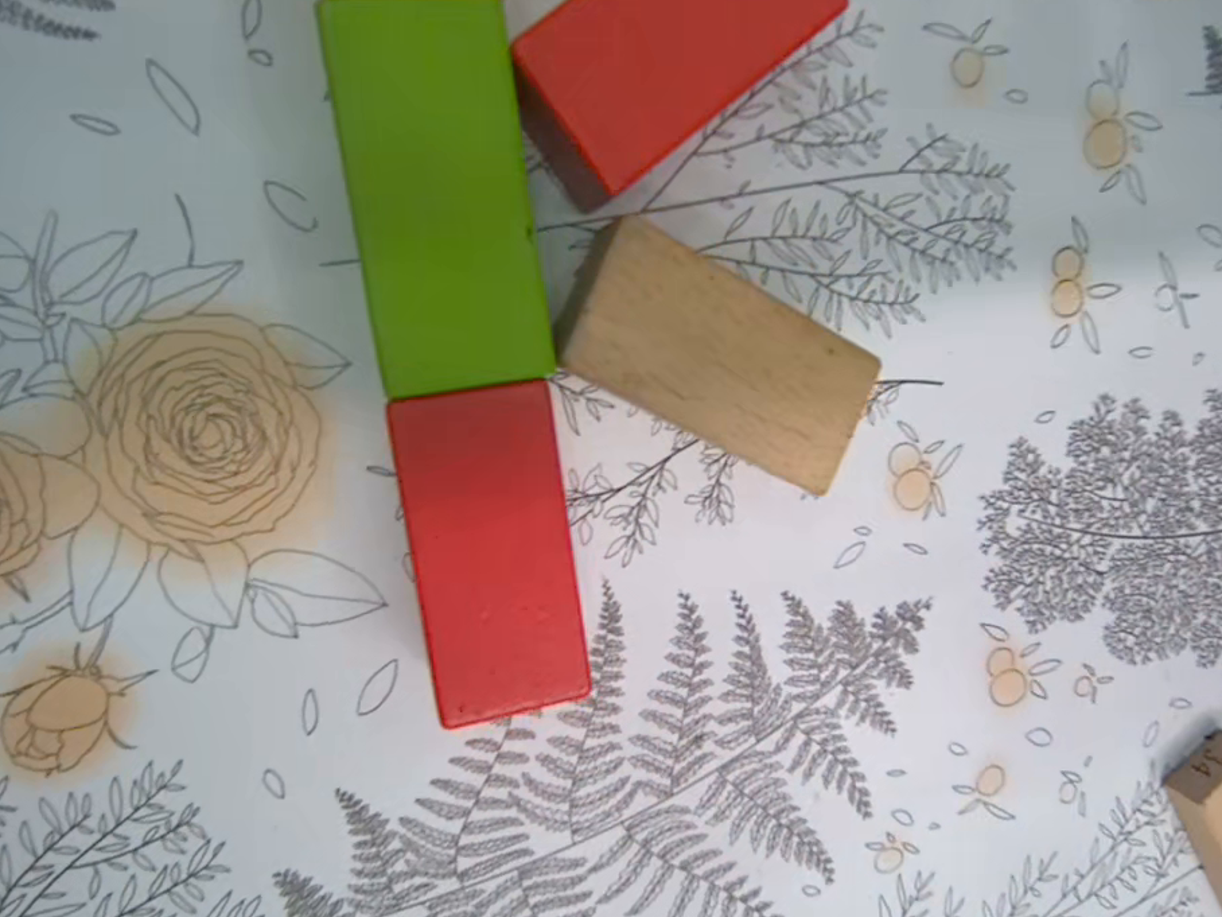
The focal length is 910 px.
Length of the straight line joining the red arm block located at (650, 51) and the green block located at (417, 51)? Use centimetres. Digits only. 3.9
Planning a pinch grasp on the plain tan wooden brick located at (677, 337): how wide is it? Use centimetres. Digits only. 2.9
Work out how far the red arm block located at (650, 51) is from the camera's viewpoint. Use centimetres. Digits only. 16.1
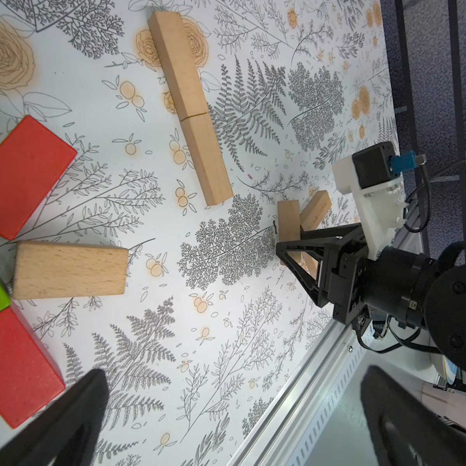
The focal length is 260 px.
Length of the straight line joining the red block located at (2, 193) and the tan arm block located at (57, 270)? Use centimetres. Digits only. 4.7
Planning a pinch grasp on the tan arm block located at (57, 270): how wide is it? Use centimetres. Digits only. 3.0
Work out how far the tan arm block located at (57, 270) is from the camera's viewpoint. Use centimetres. Digits only. 15.2
